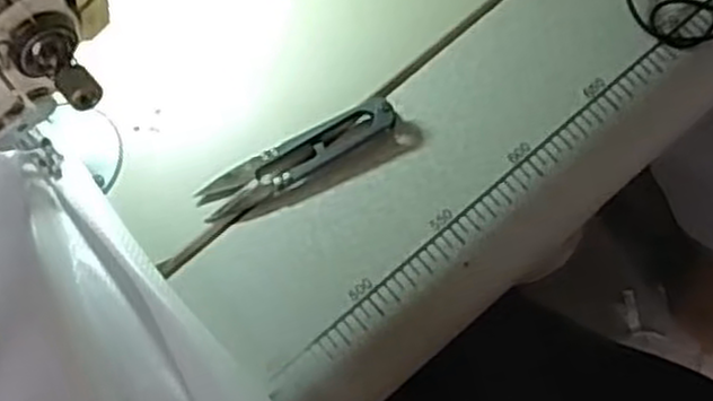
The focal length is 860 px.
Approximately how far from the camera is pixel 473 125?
1.396ft

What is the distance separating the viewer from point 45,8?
317mm

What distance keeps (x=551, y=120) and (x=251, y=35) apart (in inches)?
6.50

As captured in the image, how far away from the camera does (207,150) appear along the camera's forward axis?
1.447 ft

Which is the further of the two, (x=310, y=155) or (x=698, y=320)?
(x=698, y=320)

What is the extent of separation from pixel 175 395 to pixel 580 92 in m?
0.243

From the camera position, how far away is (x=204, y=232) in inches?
16.59

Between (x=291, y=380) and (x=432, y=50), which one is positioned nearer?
(x=291, y=380)

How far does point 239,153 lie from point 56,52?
0.131 meters

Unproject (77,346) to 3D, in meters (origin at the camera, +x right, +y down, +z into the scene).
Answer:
(-0.126, 0.066, 0.393)

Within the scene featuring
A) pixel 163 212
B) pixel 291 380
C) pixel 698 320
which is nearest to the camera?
pixel 291 380

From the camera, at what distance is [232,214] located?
16.71 inches

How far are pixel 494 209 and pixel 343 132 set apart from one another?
0.084 meters

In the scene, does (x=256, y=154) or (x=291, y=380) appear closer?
(x=291, y=380)

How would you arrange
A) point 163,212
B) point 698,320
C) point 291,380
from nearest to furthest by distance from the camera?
1. point 291,380
2. point 163,212
3. point 698,320

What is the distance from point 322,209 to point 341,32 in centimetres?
10.0

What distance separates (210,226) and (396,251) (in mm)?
92

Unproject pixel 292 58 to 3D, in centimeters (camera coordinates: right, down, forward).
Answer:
(-3.3, -7.4, 45.8)

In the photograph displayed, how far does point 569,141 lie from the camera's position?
417mm

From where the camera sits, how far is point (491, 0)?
45.0cm

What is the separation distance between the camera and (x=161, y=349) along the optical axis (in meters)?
0.393

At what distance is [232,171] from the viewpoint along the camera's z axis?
0.432 meters

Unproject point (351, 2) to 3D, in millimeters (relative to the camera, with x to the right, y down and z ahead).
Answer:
(-2, -104, 465)
